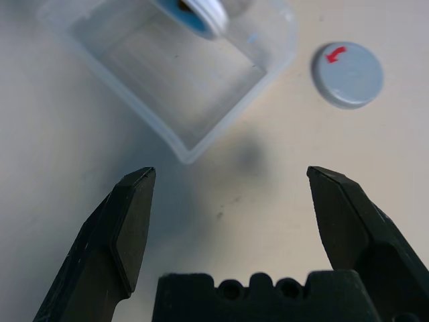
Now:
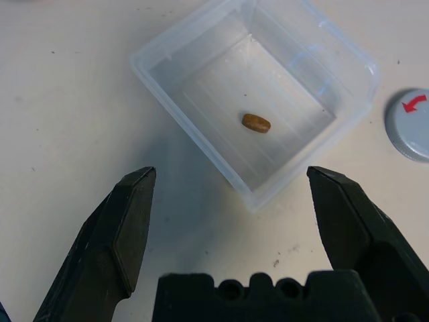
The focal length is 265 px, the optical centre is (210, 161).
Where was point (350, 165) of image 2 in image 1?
[283, 117]
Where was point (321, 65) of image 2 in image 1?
[249, 23]
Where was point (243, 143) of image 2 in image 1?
[178, 104]
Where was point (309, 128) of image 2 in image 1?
[242, 84]
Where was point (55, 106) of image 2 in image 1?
out of view
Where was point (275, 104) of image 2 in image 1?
[208, 63]
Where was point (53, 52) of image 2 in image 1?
out of view
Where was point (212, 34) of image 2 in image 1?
out of view
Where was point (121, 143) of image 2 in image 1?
[50, 115]
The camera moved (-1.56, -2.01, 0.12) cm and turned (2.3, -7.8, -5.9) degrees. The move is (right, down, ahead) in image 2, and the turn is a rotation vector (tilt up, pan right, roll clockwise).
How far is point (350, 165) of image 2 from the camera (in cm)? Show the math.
Same point in image 1: (283, 117)
Lens distortion: small
Without the rotation = (283, 117) rotated by (-2.3, 7.8, 5.9) degrees = (327, 136)
Shift in y = 136 - 165 = -29 px
Pixels from centre = 136 - 161 = -25 px
Depth = (focal length · move down - pixels from centre · move ahead) / shift = (265 · (-2.01) - (-25) · 0.12) / (-29) = (-532.65 - (-3)) / (-29) = -529.65 / (-29) = 18.3 cm
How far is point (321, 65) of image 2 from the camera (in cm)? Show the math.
Same point in image 1: (249, 23)
Lens distortion: small
Without the rotation = (249, 23) rotated by (-2.3, 7.8, 5.9) degrees = (299, 39)
Shift in y = 39 - 65 = -26 px
Pixels from centre = 39 - 161 = -122 px
Depth = (focal length · move down - pixels from centre · move ahead) / shift = (265 · (-2.01) - (-122) · 0.12) / (-26) = (-532.65 - (-14.64)) / (-26) = -518.01 / (-26) = 19.9 cm
